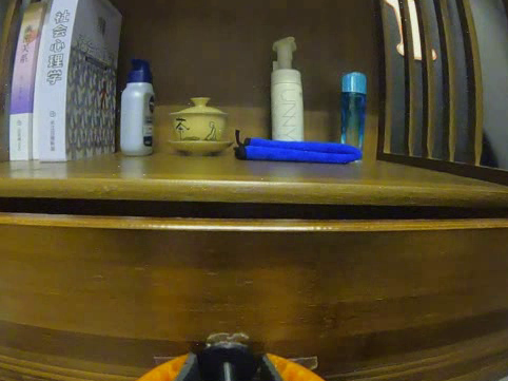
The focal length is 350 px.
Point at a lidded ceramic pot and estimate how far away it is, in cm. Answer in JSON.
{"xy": [198, 126], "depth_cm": 39.2}
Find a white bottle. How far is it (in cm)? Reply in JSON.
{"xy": [135, 109], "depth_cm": 37.3}
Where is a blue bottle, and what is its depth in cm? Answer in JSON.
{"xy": [351, 109], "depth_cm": 41.2}
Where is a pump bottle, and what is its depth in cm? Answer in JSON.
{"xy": [288, 94], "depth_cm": 41.5}
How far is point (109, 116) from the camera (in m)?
0.433
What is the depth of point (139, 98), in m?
0.371
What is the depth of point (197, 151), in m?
0.405
